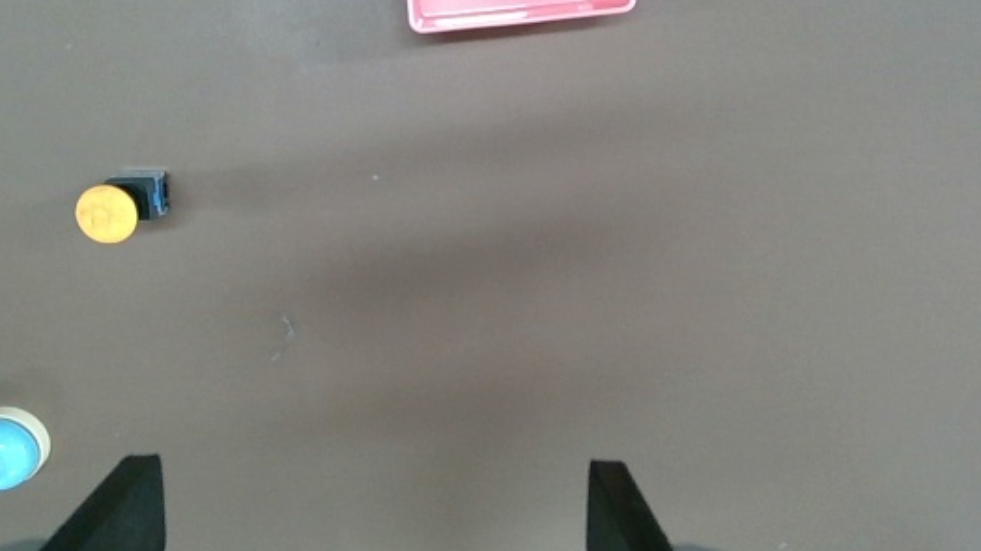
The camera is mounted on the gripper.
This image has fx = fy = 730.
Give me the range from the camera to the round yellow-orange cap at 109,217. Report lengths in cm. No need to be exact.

46

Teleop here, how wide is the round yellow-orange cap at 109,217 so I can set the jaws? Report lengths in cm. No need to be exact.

4

